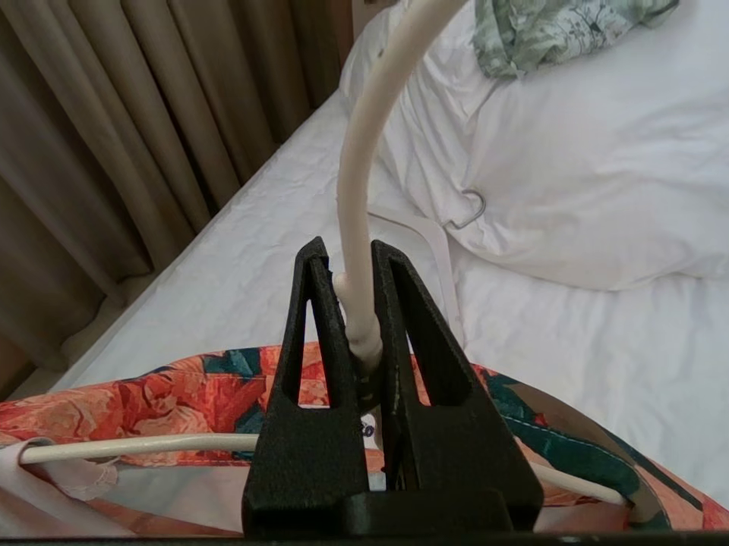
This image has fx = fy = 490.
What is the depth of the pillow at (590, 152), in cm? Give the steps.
Actual size ≈ 39.5 cm
Edge pixels: (590, 55), (590, 287)
Size in the image = 287 - 55 = 232 px
Distance from the camera = focal length * actual size / size in the image = 490 * 39.5 / 232 = 83.4 cm
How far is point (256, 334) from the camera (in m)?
0.957
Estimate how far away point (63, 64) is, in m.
1.287
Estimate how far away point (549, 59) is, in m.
0.793
